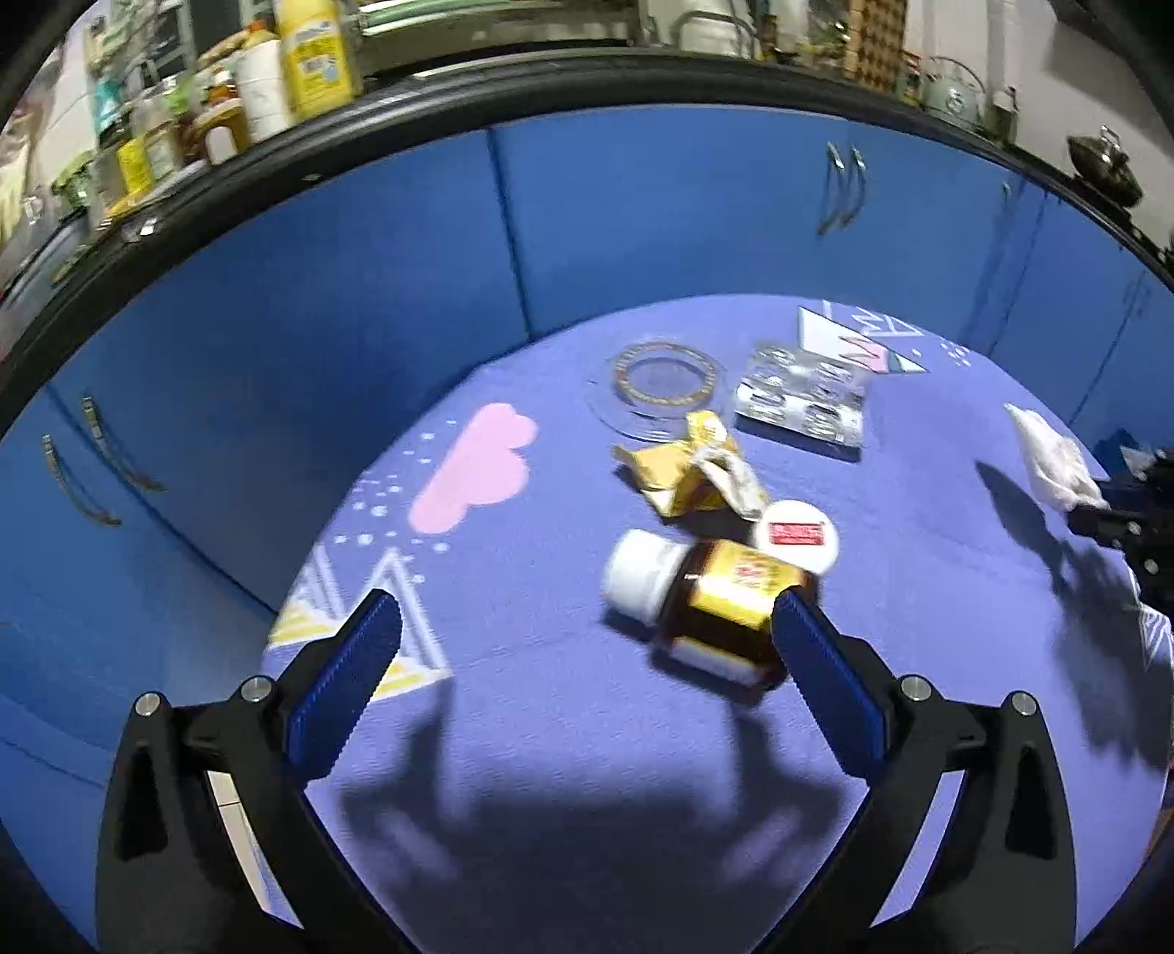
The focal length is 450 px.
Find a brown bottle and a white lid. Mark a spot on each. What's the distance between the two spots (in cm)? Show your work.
Brown bottle: pixel (706, 597), depth ≈ 12.9 cm
White lid: pixel (646, 561), depth ≈ 14.3 cm
Difference across the image ≈ 1.9 cm
Depth difference = 14.3 - 12.9 = 1.4 cm
Distance = √(difference across the image² + depth difference²) = √(1.9² + 1.4²) = 2.4 cm
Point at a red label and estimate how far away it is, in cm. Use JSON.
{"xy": [789, 534], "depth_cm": 17.3}
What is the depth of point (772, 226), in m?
0.37
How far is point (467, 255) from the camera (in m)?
0.28
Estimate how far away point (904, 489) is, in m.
0.19
